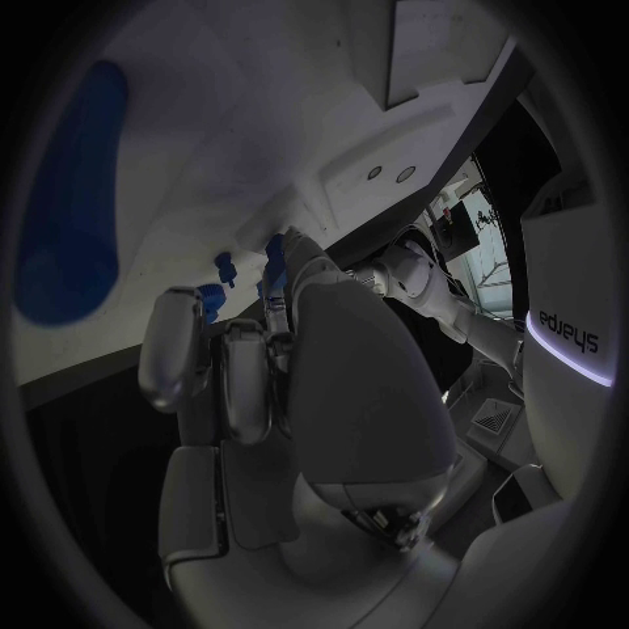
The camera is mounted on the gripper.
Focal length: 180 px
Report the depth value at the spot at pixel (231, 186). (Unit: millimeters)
Roughly 77 millimeters.

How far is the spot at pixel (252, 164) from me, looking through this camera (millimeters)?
Roughly 72 millimeters.

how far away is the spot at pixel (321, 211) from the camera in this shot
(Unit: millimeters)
Roughly 149 millimeters.

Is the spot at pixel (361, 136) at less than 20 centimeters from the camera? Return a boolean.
True

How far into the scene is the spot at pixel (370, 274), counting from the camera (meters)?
Roughly 0.343 meters.

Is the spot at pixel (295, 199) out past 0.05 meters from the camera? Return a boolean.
True

